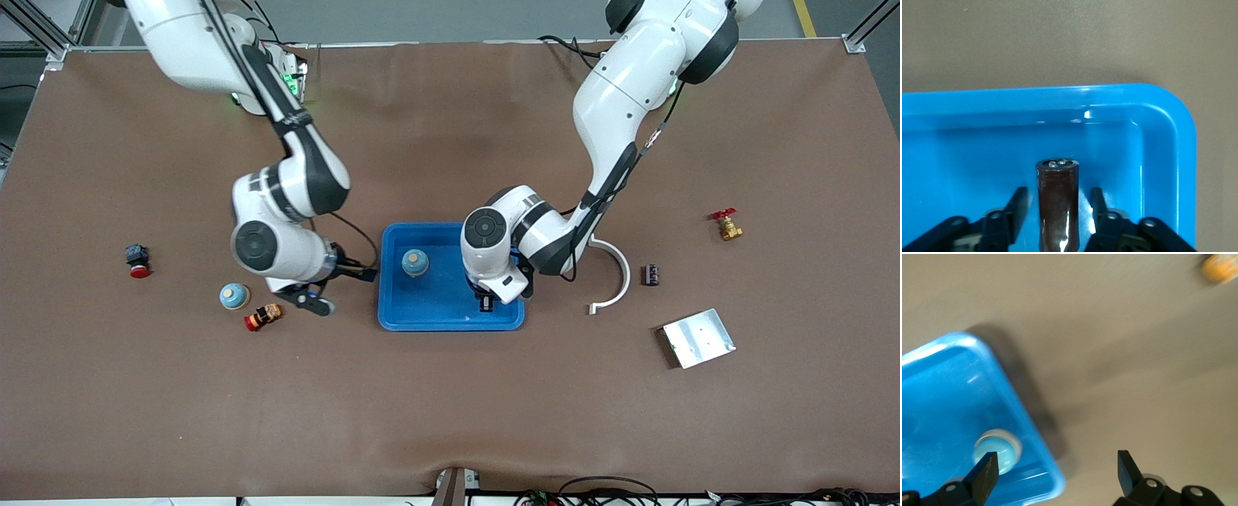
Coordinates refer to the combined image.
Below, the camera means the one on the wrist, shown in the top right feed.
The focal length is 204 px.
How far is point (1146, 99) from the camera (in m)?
0.120
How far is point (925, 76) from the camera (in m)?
0.147
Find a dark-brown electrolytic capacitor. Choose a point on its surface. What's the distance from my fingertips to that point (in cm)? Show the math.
Where the fingertips would meet: pixel (1058, 205), depth ≈ 16.4 cm
Dark-brown electrolytic capacitor: pixel (1057, 202), depth ≈ 12.7 cm
Forward = object depth - fingertip depth = 12.7 - 16.4 = -3.7 cm
Right of the fingertips ≈ 0.2 cm
Down from the fingertips ≈ -1.6 cm
Straight-line distance = √(forward² + right² + down²) = √((-3.7)² + 0.2² + (-1.6)²) = 4.0 cm
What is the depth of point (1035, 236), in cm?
15.8
